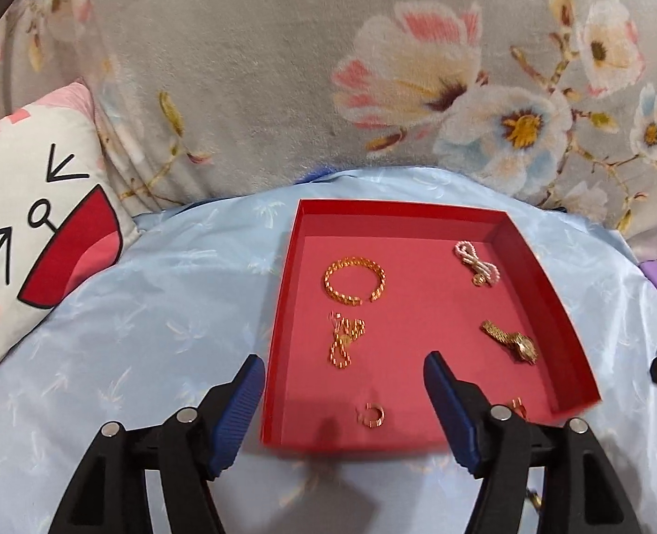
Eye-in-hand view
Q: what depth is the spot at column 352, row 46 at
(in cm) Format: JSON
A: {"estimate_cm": 25.6}
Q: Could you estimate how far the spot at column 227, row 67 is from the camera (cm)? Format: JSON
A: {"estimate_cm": 27.3}
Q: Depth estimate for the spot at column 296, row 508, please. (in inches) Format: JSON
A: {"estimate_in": 5.2}
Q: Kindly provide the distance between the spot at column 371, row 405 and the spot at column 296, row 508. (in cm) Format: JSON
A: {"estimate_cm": 9.2}
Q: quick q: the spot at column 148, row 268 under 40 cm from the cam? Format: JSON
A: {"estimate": true}
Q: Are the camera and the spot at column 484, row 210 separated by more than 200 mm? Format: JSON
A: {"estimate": true}
